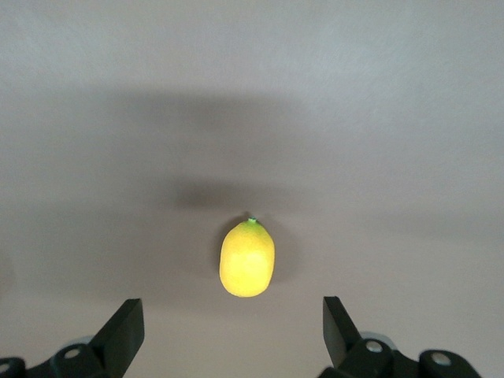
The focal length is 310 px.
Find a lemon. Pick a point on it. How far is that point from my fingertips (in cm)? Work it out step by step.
Where the fingertips would meet: at (233, 301), depth ~ 16.4 cm
Lemon: at (246, 258), depth ~ 31.3 cm
Ahead = object depth - fingertip depth = 31.3 - 16.4 = 14.9 cm
Right of the fingertips ~ 0.4 cm
Down from the fingertips ~ 1.1 cm
Distance = sqrt(ahead**2 + right**2 + down**2) = sqrt(14.9**2 + 0.4**2 + 1.1**2) = 14.9 cm
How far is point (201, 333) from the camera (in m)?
0.41
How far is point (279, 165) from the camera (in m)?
0.33
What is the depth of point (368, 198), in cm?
33.7
